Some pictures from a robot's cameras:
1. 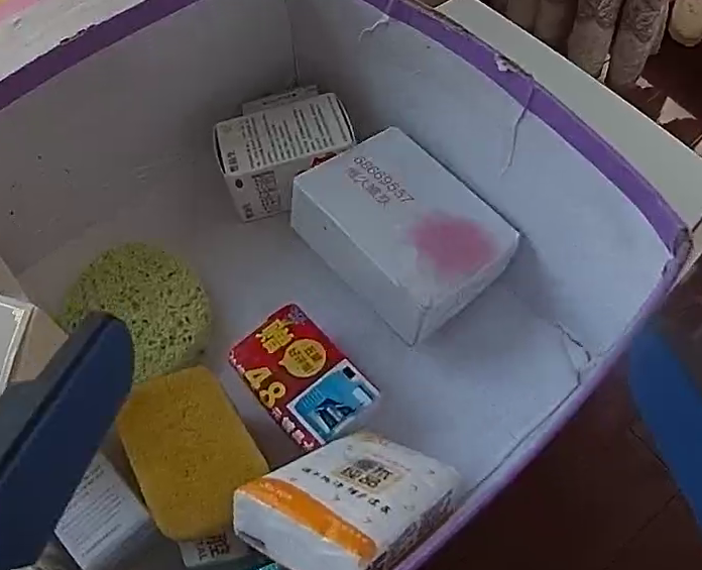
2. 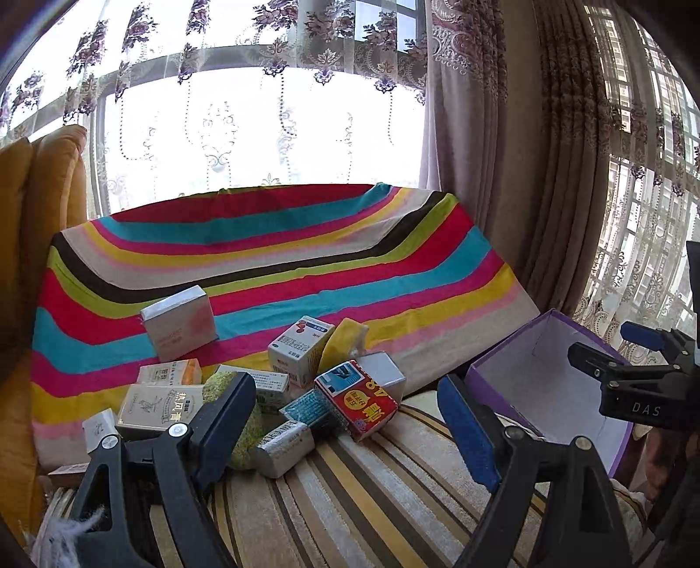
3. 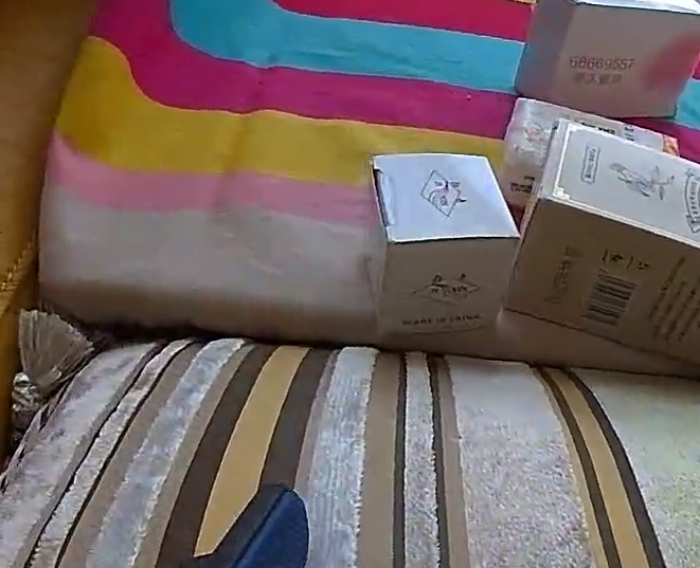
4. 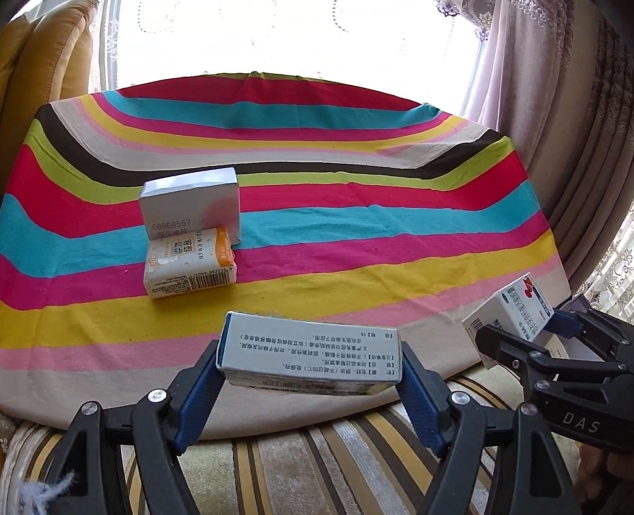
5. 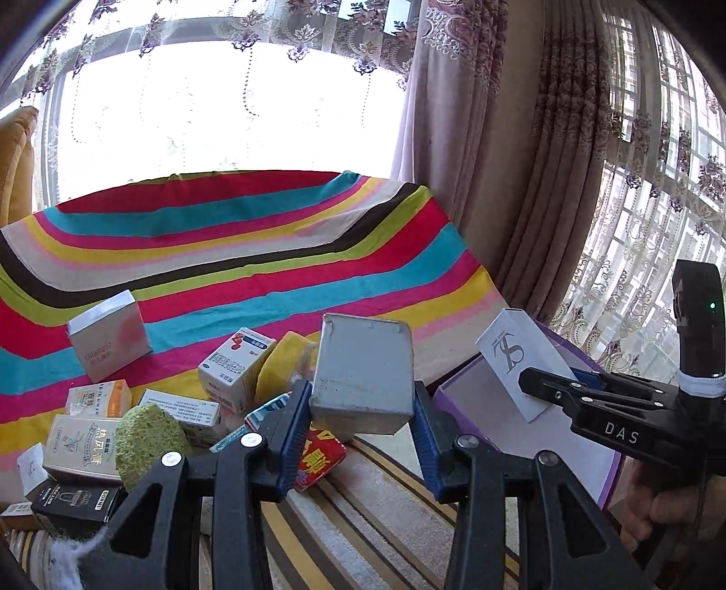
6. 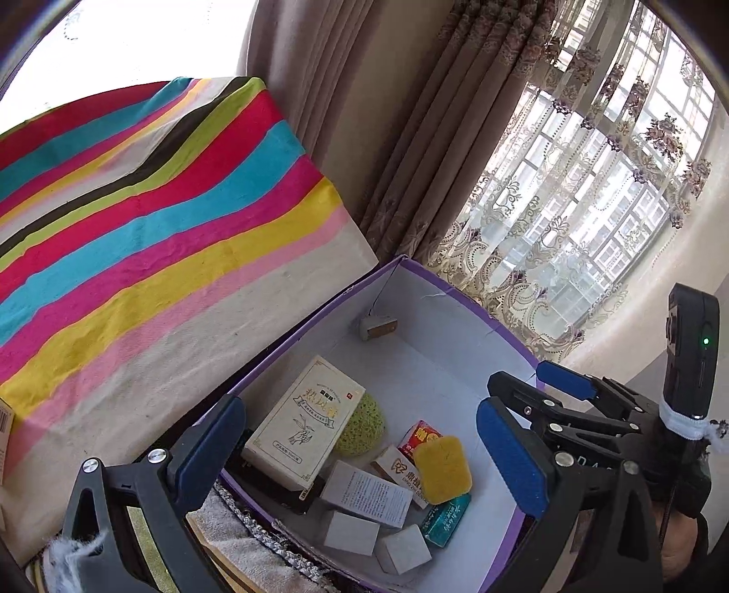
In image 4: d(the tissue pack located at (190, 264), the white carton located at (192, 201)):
0.055 m.
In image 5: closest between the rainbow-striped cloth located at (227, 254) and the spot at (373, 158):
The rainbow-striped cloth located at (227, 254).
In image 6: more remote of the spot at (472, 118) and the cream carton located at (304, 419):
The spot at (472, 118).
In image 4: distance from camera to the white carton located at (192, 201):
0.195 m.
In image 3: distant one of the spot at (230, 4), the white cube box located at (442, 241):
The spot at (230, 4).
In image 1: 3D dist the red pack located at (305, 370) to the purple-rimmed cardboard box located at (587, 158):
0.142 m.
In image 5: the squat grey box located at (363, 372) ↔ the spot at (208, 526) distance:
0.132 m.
